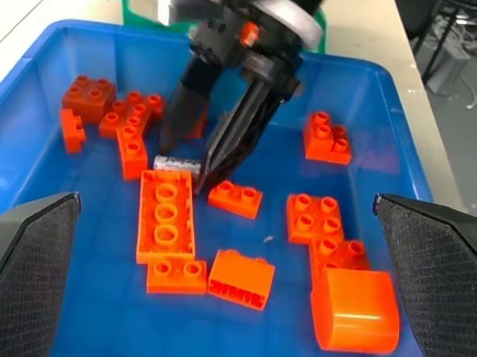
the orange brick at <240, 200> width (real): 17 mm.
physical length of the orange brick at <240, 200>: 30 mm.
